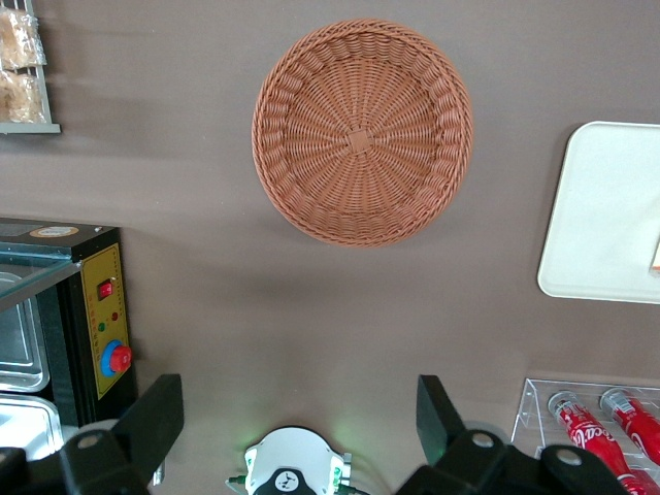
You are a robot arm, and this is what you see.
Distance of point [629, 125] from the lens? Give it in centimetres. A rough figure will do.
~56 cm.

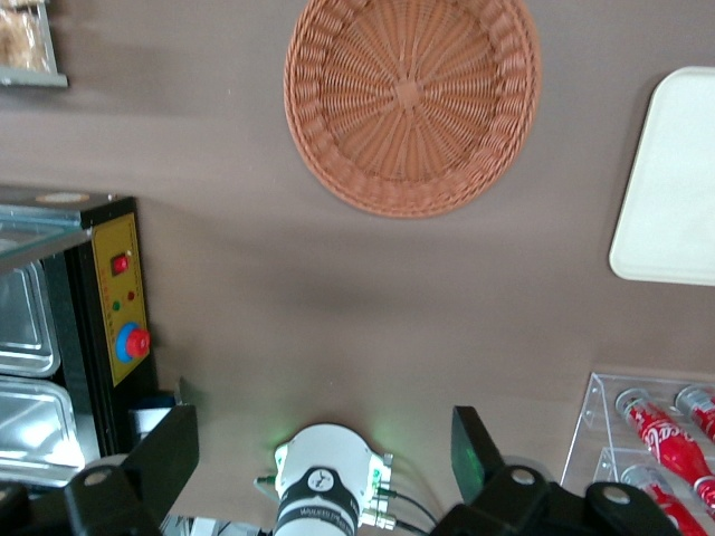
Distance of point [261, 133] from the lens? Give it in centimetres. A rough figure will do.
~58 cm.

